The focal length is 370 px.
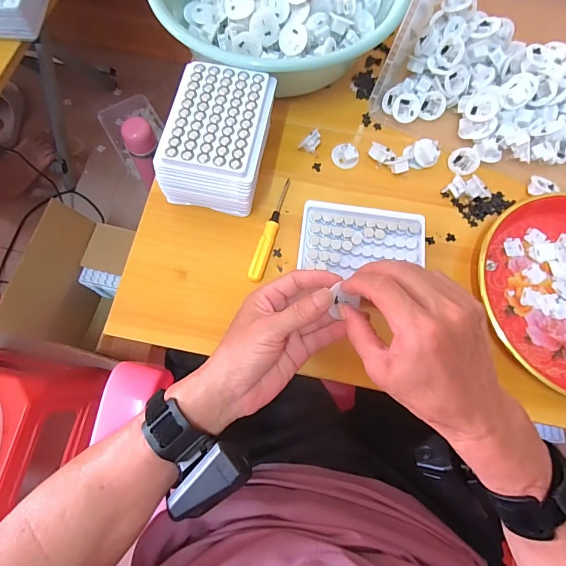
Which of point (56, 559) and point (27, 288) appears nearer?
point (56, 559)

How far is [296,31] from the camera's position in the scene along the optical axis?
0.39 m

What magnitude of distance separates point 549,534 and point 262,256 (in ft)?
1.01

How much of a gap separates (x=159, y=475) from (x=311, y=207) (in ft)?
0.95

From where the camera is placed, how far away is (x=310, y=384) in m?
0.45

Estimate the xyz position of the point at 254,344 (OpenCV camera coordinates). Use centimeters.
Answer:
(-2.4, 4.9, 30.4)

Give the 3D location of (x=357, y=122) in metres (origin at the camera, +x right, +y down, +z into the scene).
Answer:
(0.092, -0.203, 0.466)

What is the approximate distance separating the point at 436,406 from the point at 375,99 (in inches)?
13.69

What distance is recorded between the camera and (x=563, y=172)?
17.78 inches

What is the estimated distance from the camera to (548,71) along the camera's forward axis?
1.385 feet

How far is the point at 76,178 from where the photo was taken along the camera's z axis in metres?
0.90

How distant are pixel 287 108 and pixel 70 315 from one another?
0.59m

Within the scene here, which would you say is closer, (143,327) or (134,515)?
(134,515)

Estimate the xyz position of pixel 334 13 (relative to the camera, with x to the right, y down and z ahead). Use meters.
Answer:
(0.058, -0.304, 0.409)

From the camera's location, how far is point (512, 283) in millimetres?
421

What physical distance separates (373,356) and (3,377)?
564 millimetres

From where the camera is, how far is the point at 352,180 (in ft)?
1.48

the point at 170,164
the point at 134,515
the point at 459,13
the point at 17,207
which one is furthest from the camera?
the point at 17,207

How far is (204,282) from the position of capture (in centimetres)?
40.0

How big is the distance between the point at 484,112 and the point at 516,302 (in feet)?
0.70

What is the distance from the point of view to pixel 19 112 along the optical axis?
89.8 cm

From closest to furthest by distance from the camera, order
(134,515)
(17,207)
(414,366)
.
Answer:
1. (414,366)
2. (134,515)
3. (17,207)

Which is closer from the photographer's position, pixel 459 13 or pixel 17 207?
pixel 459 13
